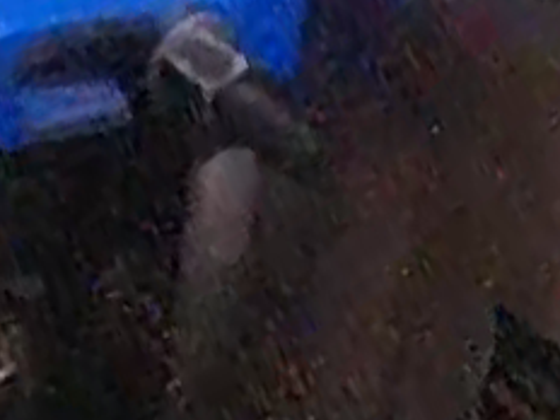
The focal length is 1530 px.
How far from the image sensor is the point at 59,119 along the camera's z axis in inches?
16.24

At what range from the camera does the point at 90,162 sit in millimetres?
439

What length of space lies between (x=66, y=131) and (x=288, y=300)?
13.2cm

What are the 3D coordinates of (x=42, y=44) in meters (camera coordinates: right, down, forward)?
(-0.061, -0.042, 0.395)

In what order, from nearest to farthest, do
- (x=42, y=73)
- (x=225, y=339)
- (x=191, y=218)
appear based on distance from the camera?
(x=42, y=73) → (x=191, y=218) → (x=225, y=339)

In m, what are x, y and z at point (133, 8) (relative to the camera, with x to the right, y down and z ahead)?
(-0.038, -0.052, 0.400)

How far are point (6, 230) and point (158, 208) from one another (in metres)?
0.05

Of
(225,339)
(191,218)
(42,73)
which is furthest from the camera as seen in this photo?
(225,339)

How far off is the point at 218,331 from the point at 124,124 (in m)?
0.14

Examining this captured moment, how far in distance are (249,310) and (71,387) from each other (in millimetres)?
69

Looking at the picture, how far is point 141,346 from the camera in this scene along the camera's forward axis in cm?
52.8

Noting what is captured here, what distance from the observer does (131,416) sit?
21.58 inches

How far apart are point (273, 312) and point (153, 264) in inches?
1.85

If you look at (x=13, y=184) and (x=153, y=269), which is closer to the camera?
(x=13, y=184)

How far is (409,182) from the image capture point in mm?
506

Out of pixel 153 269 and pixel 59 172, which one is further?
pixel 153 269

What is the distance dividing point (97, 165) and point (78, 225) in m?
0.04

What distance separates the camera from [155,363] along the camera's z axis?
0.54m

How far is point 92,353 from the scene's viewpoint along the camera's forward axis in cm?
52.9

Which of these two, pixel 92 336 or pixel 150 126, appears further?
pixel 92 336

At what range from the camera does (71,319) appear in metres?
0.51

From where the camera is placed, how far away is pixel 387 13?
440mm

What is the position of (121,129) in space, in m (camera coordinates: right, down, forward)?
(-0.044, -0.022, 0.428)
